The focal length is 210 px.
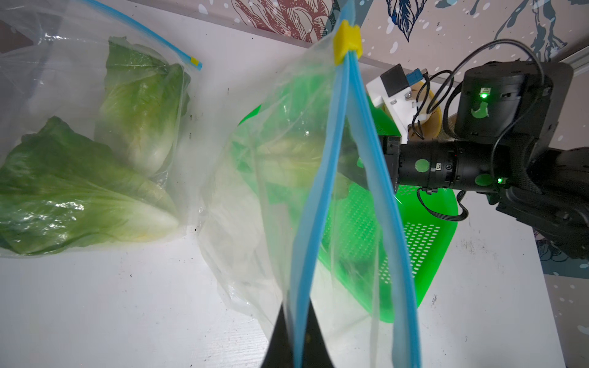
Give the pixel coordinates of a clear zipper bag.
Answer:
[270, 191]

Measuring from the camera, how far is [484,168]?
21.6cm

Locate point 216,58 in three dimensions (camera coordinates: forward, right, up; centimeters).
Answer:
(43.3, -16.2, 23.9)

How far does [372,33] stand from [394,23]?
52mm

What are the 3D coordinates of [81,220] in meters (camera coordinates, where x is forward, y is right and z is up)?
(0.211, -0.218, -0.039)

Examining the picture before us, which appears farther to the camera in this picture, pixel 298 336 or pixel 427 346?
pixel 427 346

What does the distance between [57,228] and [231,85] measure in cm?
33.7

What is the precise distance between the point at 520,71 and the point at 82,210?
428 millimetres

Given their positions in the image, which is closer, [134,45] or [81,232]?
[81,232]

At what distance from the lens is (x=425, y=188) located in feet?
0.847

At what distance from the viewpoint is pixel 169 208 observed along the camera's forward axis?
1.001 feet

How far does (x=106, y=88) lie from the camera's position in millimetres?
261

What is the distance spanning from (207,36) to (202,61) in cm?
6.4

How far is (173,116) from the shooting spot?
0.314m

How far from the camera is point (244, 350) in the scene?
0.326 m

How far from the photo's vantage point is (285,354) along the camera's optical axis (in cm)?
6.1

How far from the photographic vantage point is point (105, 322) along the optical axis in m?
0.292

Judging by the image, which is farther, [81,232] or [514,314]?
[514,314]
